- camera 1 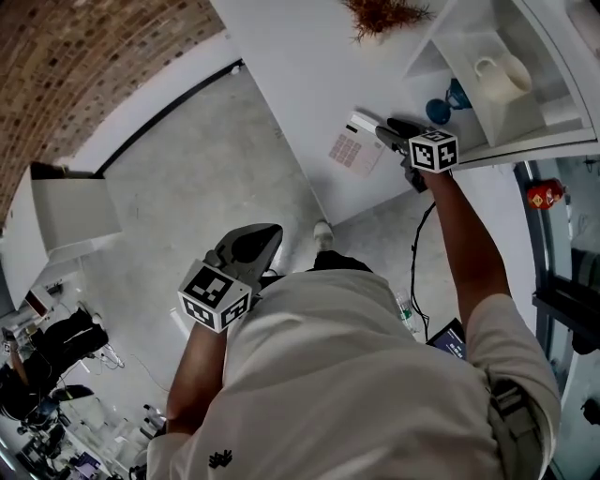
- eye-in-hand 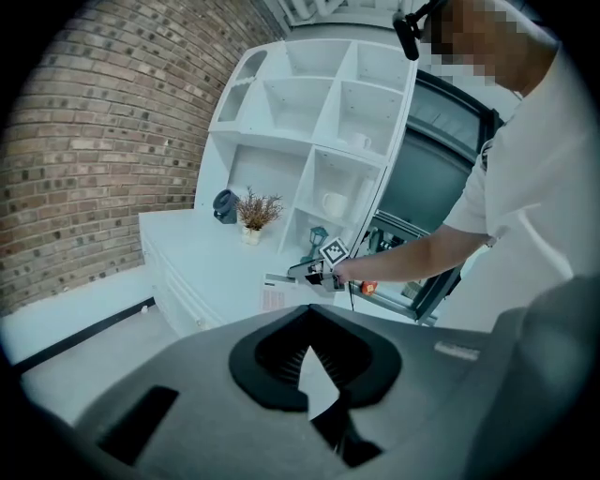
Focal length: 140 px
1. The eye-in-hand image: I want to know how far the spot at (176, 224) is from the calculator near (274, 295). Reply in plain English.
Close to 64.0 cm.
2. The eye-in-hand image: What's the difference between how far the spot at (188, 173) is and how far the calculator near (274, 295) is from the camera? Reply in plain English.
36.6 cm, approximately.
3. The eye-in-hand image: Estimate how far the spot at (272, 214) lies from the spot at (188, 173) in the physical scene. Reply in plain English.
That's roughly 74.1 cm.
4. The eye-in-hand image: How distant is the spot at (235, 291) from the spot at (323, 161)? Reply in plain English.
It comes to 63.5 cm.
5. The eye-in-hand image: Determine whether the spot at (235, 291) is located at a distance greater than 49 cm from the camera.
nope
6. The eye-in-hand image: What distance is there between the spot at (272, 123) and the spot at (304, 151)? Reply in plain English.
Roughly 36.7 cm in a straight line.
